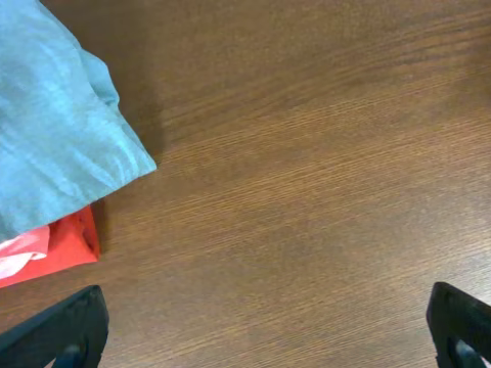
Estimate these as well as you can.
What's the sideways correction so the jaws line up with the cloth at pixel (x=75, y=249)?

Left: 5.9 inches.

How far ahead of your fingertips is the cloth at pixel (x=75, y=249), counting only the way the gripper faces?

5.4 inches.

What advance is still needed to bring the fingertips level with the pale blue garment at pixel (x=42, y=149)?

5.2 inches.

Would you need to slide right to line up with the pale blue garment? (Y/N)

N.

